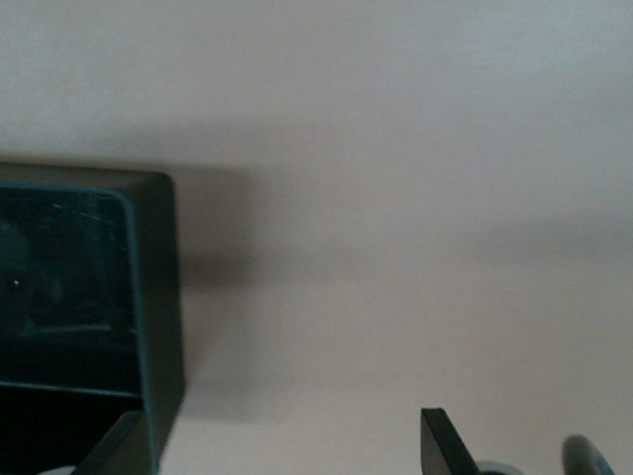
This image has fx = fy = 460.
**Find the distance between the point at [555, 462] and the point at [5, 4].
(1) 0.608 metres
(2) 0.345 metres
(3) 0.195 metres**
(1) 0.608 metres

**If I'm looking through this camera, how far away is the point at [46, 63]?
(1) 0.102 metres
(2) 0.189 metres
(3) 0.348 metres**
(3) 0.348 metres

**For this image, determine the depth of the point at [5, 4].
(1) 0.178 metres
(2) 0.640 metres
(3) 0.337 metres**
(3) 0.337 metres

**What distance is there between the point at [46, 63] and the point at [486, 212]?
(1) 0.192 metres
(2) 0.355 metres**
(2) 0.355 metres

